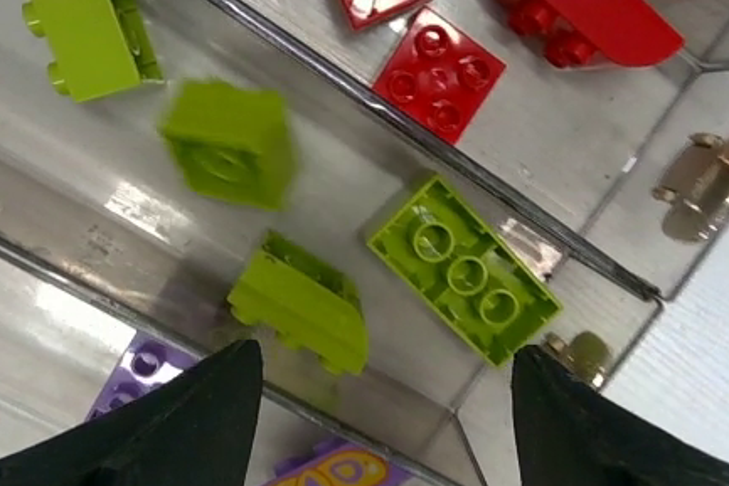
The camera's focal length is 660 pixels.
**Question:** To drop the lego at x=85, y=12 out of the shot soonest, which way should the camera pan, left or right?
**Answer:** Right

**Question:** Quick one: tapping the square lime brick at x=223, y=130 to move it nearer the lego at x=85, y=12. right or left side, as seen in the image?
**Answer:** Right

